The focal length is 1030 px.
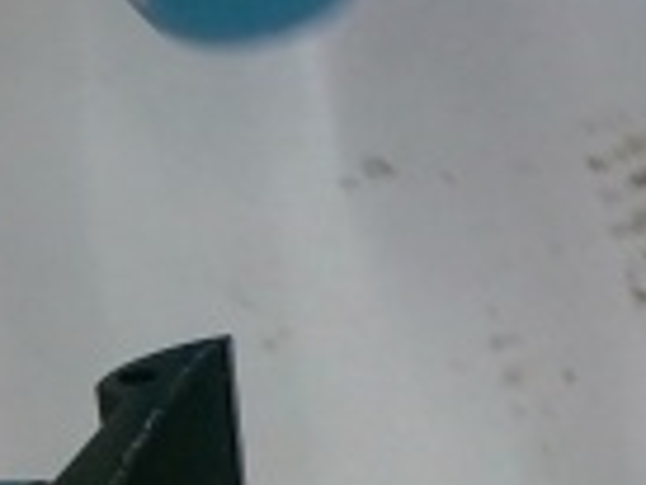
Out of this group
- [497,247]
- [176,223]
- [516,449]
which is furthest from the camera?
[176,223]

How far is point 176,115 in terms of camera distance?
12.93 inches

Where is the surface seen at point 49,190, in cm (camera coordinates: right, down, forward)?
(-8.0, -1.5, 32.7)

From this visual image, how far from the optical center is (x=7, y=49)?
1.141 ft

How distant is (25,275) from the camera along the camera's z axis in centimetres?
31.8

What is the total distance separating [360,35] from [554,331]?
0.370 feet

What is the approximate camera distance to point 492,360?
282mm

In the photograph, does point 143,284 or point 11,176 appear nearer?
point 143,284

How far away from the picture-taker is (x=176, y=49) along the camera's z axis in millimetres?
337

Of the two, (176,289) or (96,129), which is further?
(96,129)

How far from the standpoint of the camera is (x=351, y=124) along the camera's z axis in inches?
12.47

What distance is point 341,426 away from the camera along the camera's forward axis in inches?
11.16

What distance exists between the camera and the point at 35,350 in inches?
12.15

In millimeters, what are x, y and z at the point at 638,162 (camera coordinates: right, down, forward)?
(94, -24, 296)

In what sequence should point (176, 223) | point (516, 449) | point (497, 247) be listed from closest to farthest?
point (516, 449) → point (497, 247) → point (176, 223)

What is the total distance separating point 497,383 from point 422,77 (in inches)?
3.90

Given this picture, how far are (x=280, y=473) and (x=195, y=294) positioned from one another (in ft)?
0.19

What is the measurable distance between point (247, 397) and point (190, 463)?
0.20 metres

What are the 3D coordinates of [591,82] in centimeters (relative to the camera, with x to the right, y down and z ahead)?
(8.2, -4.9, 30.8)

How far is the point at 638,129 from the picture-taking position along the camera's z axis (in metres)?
0.30

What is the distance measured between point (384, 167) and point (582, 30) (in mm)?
75

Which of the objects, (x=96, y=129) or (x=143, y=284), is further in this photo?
(x=96, y=129)

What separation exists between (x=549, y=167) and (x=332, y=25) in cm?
8.3
